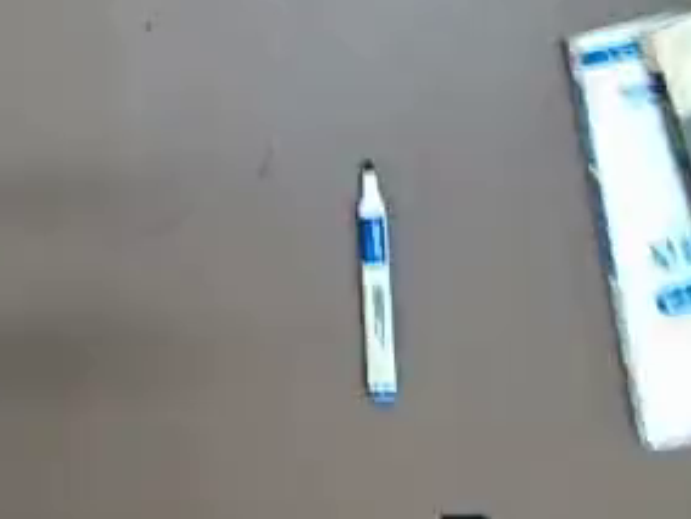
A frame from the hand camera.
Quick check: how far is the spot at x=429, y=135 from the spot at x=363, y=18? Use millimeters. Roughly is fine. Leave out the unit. 74
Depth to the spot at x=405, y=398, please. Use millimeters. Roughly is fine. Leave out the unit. 558
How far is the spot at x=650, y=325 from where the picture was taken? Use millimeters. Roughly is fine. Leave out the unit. 560
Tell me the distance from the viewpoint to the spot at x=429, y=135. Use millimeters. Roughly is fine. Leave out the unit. 533
